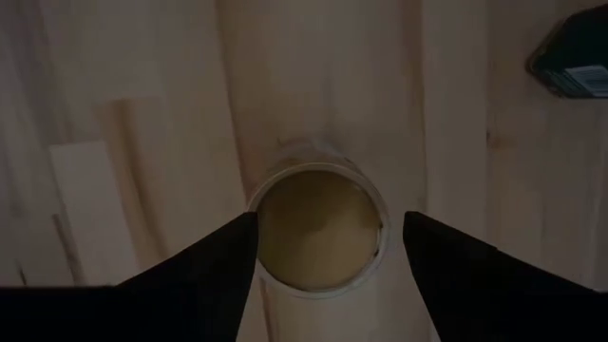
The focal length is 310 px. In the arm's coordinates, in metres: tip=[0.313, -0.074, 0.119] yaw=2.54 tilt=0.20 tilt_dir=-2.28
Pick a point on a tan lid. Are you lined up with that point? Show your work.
Tan lid: pixel (318, 233)
Spot straight below the gripper: (330, 216)
Offset right in the image ~ -0.004 m
Offset up in the image ~ -0.006 m
Image right, in the arm's axes = (cos(yaw), sin(yaw)) = (cos(2.54), sin(2.54)) = (-0.824, 0.566)
Image up, in the arm's axes = (-sin(yaw), cos(yaw)) = (-0.566, -0.824)
Move = offset right * image right + offset up * image up = -0.004 * (-0.824, 0.566) + (-0.006) * (-0.566, -0.824) = (0.007, 0.003) m
New position = tip + move = (0.313, -0.074) + (0.007, 0.003) = (0.320, -0.071) m
Distance to move = sqrt(0.007**2 + 0.003**2) = 0.008 m
Lined up (within 0.02 m)? 0.008 < 0.02, so yes
